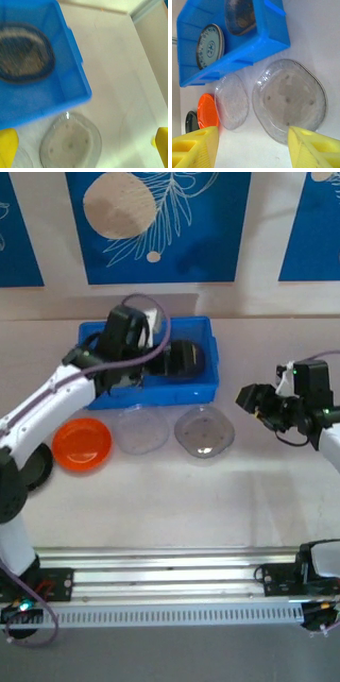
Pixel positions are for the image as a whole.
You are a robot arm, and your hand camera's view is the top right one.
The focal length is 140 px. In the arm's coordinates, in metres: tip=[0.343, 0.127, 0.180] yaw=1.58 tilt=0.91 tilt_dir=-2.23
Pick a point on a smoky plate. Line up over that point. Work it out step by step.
Smoky plate: pixel (240, 15)
Where the gripper would land: (330, 109)
Offset right in the image ≈ -0.194 m
Offset up in the image ≈ 0.217 m
Image right, in the arm's axes = (cos(yaw), sin(yaw)) = (cos(1.58), sin(1.58)) = (-0.009, 1.000)
Image up, in the arm's axes = (-sin(yaw), cos(yaw)) = (-1.000, -0.009)
Move = offset right × image right + offset up × image up = -0.194 × (-0.009, 1.000) + 0.217 × (-1.000, -0.009) = (-0.215, -0.196) m
Target = tip + move = (0.343, 0.127) + (-0.215, -0.196) = (0.128, -0.069) m
Distance to move = √((-0.215)² + (-0.196)²) = 0.291 m
Lined up already (within 0.02 m)? 0.291 ≥ 0.02, so no
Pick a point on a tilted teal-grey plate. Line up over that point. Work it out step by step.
Tilted teal-grey plate: pixel (210, 45)
Where the gripper would land: (330, 109)
Offset right in the image ≈ -0.335 m
Offset up in the image ≈ 0.173 m
Image right, in the arm's axes = (cos(yaw), sin(yaw)) = (cos(1.58), sin(1.58)) = (-0.009, 1.000)
Image up, in the arm's axes = (-sin(yaw), cos(yaw)) = (-1.000, -0.009)
Move = offset right × image right + offset up × image up = -0.335 × (-0.009, 1.000) + 0.173 × (-1.000, -0.009) = (-0.170, -0.337) m
Target = tip + move = (0.343, 0.127) + (-0.170, -0.337) = (0.173, -0.210) m
Distance to move = √((-0.170)² + (-0.337)²) = 0.377 m
Lined up already (within 0.02 m)? 0.377 ≥ 0.02, so no
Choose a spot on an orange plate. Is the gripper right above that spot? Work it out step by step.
Orange plate: pixel (208, 110)
Where the gripper would land: (330, 109)
Offset right in the image ≈ -0.386 m
Offset up in the image ≈ -0.040 m
Image right, in the arm's axes = (cos(yaw), sin(yaw)) = (cos(1.58), sin(1.58)) = (-0.009, 1.000)
Image up, in the arm's axes = (-sin(yaw), cos(yaw)) = (-1.000, -0.009)
Move = offset right × image right + offset up × image up = -0.386 × (-0.009, 1.000) + (-0.040) × (-1.000, -0.009) = (0.043, -0.386) m
Target = tip + move = (0.343, 0.127) + (0.043, -0.386) = (0.386, -0.259) m
Distance to move = √(0.043² + (-0.386)²) = 0.388 m
Lined up (within 0.02 m)? 0.388 ≥ 0.02, so no
